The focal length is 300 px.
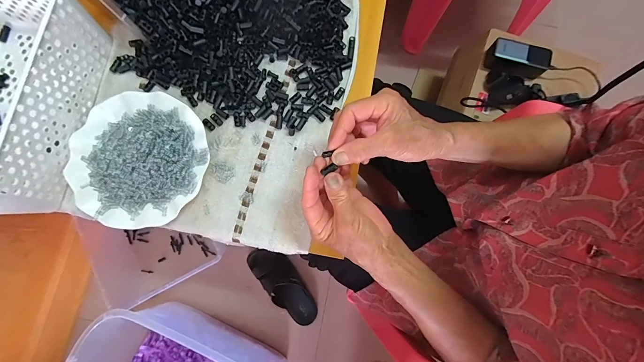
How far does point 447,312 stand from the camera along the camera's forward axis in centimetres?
35.0

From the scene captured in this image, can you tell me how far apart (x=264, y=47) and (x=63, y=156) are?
1.027 ft

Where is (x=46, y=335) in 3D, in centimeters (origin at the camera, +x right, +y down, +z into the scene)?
(-71.2, 40.1, 76.7)

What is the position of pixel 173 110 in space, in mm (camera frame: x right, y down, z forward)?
(-205, -97, 409)

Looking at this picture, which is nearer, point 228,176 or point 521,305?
point 521,305

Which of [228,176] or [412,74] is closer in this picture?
[228,176]

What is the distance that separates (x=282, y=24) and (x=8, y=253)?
2.427 feet

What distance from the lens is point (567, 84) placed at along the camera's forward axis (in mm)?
722

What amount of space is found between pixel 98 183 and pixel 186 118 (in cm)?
14.2

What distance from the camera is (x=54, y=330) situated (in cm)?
78.6

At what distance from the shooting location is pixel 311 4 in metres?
0.428

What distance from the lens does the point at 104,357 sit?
2.467 ft

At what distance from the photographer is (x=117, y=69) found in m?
0.435

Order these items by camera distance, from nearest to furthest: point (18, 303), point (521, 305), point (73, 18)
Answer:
point (521, 305), point (73, 18), point (18, 303)

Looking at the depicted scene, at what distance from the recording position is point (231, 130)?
1.385 feet

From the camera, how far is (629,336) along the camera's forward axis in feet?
0.667

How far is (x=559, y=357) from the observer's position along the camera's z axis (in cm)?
24.6

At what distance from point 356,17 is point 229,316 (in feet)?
2.672

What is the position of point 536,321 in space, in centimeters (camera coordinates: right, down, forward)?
(19.5, 12.8, 27.0)

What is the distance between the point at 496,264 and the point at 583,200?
10.3 cm

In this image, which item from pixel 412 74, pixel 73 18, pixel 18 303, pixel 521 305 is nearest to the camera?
pixel 521 305

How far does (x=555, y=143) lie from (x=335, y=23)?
0.331 m

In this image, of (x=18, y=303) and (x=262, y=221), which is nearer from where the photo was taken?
(x=262, y=221)
